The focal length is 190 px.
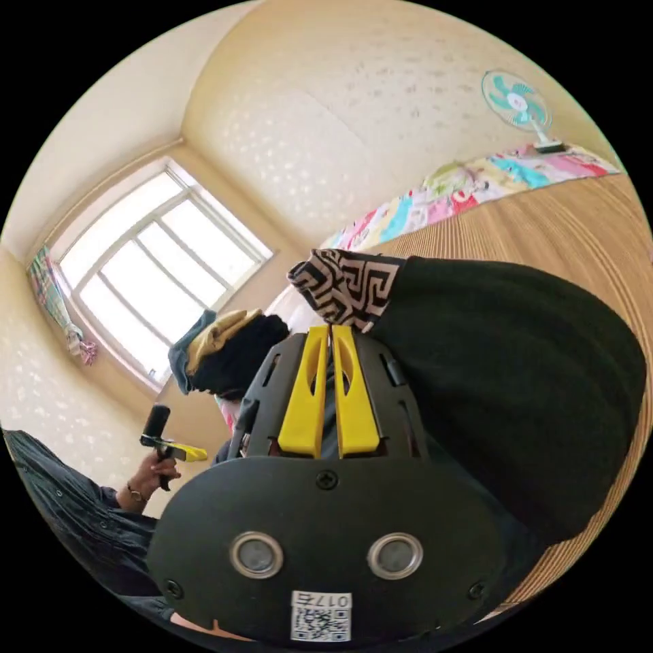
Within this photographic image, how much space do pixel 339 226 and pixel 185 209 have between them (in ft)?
6.771

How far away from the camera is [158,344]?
1644 mm

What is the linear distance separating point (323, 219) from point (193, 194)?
1873mm

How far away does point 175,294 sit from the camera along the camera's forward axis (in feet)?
5.852

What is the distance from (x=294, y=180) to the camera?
1.630 meters

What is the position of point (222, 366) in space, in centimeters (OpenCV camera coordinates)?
(-43.8, 14.6, 73.6)

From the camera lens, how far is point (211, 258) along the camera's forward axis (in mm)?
2043

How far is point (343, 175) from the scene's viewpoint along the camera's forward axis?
139.7 cm

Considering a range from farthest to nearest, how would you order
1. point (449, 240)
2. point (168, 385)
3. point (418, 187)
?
point (168, 385) > point (418, 187) > point (449, 240)

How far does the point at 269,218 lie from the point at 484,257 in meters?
2.536

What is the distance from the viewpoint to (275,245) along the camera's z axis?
7.561 ft

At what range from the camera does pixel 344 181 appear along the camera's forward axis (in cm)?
144.5

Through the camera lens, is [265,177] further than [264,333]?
Yes

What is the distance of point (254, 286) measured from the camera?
2.163 meters

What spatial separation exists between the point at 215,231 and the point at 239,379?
228.6cm

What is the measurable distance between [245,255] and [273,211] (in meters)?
0.685

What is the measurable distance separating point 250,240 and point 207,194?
35.56 inches

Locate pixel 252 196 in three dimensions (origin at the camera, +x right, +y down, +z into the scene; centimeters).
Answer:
(-95.0, -176.3, 198.5)

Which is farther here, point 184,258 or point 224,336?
point 184,258

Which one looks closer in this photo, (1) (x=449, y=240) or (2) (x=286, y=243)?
(1) (x=449, y=240)

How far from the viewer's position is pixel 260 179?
1.737m

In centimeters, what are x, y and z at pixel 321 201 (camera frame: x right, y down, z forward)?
(-4.1, -138.5, 172.7)

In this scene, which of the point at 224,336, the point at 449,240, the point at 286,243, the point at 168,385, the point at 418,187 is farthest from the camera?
the point at 286,243
